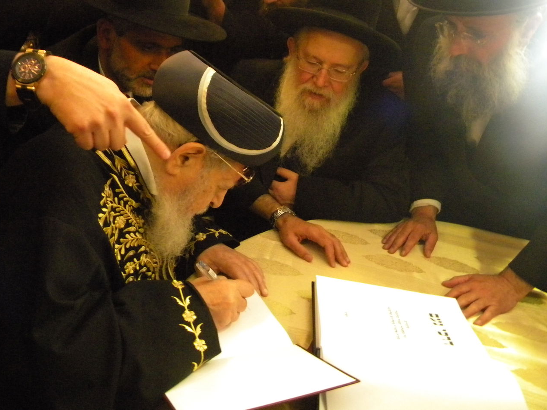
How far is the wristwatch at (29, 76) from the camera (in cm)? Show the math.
Endpoints: (33, 48), (23, 104)
Physical size ≈ 7.2 cm
Size in pixels = sqrt((33 - 23)^2 + (104 - 48)^2) = 57 px
Focal length ≈ 490 px
Depth = focal length * physical size / size in pixels = 490 * 7.2 / 57 = 61.9 cm
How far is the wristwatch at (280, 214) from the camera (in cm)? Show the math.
Endpoints: (270, 223), (291, 210)
Physical size ≈ 5.8 cm
Size in pixels = sqrt((291 - 270)^2 + (223 - 210)^2) = 25 px
Depth = focal length * physical size / size in pixels = 490 * 5.8 / 25 = 113.7 cm
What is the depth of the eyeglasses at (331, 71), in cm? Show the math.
Endpoints: (295, 57), (354, 75)
Physical size ≈ 14.6 cm
Size in pixels = sqrt((354 - 295)^2 + (75 - 57)^2) = 62 px
Depth = focal length * physical size / size in pixels = 490 * 14.6 / 62 = 115.4 cm
